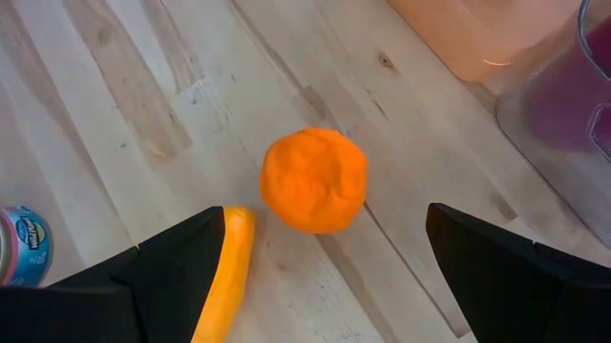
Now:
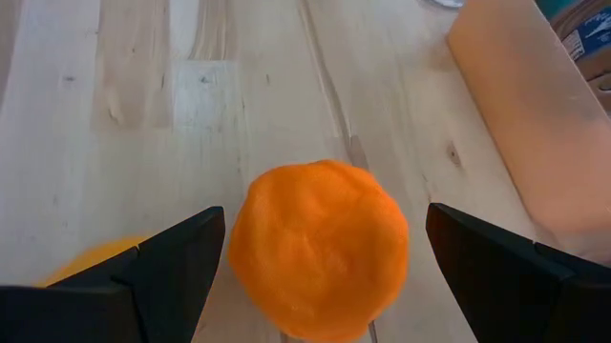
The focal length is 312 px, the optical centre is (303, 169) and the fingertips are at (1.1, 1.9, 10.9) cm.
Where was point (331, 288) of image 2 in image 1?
[317, 202]
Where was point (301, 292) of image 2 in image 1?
[298, 205]
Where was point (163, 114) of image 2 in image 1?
[184, 138]
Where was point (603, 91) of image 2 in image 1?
out of view
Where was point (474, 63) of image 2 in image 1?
out of view
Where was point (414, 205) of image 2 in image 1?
[367, 113]
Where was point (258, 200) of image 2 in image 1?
[269, 165]
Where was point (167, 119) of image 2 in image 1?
[188, 139]
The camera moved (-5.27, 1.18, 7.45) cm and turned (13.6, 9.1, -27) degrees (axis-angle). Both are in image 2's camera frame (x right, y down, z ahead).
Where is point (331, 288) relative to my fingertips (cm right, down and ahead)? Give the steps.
In image 1: (317, 202)
Lens distortion: small
With the camera's turn undone = (317, 202) rotated by (-13.6, -9.1, 27) degrees = (233, 269)
Shift in x = 233 − 331 = -98 px
Pixels from centre = 233 − 303 = -70 px
Depth = (focal length × move right − pixels from centre × move ahead) ÷ shift = (312 × (-5.27) − (-70) × 7.45) ÷ (-98) = (-1644.24 − (-521.5)) ÷ (-98) = -1122.74 ÷ (-98) = 11.5 cm
Right of the camera = (x − centre x) × depth ÷ focal length = (331 − 303) × 11.5 ÷ 312 = 1.0 cm
Down from the camera = (y − centre y) × depth ÷ focal length = (288 − 169) × 11.5 ÷ 312 = 4.4 cm
Offset = (right, down, depth) − fingertips = (1.0, 4.4, 11.5) − (1.1, 1.9, 10.9) = (-0.1, 2.5, 0.6) cm
If I closed now, would that point be between the fingertips? no
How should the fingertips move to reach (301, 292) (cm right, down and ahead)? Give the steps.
In image 1: (298, 205)
Lens distortion: small
With the camera's turn undone = (298, 205) rotated by (-13.6, -9.1, 27) degrees = (213, 264)
Shift in x = 213 − 301 = -88 px
Pixels from centre = 213 − 303 = -90 px
Depth = (focal length × move right − pixels from centre × move ahead) ÷ shift = (312 × (-5.27) − (-90) × 7.45) ÷ (-88) = (-1644.24 − (-670.5)) ÷ (-88) = -973.74 ÷ (-88) = 11.1 cm
Right of the camera = (x − centre x) × depth ÷ focal length = (301 − 303) × 11.1 ÷ 312 = -0.1 cm
Down from the camera = (y − centre y) × depth ÷ focal length = (292 − 169) × 11.1 ÷ 312 = 4.4 cm
Offset = (right, down, depth) − fingertips = (-0.1, 4.4, 11.1) − (1.1, 1.9, 10.9) = (-1.2, 2.5, 0.2) cm
If I closed now, would that point be between the fingertips? no
